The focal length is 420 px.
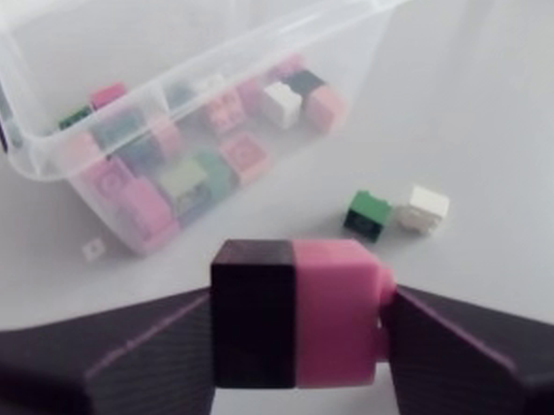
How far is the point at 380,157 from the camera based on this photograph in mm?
380

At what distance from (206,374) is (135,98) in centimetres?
12.6

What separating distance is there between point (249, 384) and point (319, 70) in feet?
0.76

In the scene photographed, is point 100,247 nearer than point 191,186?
No

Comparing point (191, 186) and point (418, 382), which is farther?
point (191, 186)

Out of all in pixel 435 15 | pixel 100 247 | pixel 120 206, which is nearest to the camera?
pixel 120 206

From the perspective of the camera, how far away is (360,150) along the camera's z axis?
384 millimetres

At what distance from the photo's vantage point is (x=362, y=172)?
1.216 ft

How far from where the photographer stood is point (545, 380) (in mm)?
39

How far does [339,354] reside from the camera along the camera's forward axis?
0.308 feet

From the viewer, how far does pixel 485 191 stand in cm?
36.5

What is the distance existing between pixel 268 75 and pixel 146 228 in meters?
0.13

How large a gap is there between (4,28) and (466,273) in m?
0.41

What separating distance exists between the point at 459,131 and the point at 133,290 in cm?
34.2

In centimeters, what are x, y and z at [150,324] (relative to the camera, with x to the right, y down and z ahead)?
(-2.0, 1.9, 6.5)

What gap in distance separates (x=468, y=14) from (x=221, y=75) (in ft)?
1.62

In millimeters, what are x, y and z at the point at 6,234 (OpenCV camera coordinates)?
(-243, 28, 326)

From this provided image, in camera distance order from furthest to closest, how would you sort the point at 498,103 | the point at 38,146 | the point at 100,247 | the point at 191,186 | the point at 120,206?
the point at 498,103 > the point at 100,247 > the point at 191,186 > the point at 120,206 > the point at 38,146

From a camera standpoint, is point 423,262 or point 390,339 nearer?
point 390,339

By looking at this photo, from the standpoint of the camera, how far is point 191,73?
0.600 feet

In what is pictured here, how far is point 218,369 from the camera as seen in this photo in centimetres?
9.4

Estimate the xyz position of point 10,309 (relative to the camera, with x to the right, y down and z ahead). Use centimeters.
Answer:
(-22.0, 8.6, 29.3)

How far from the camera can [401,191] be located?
36.3 centimetres
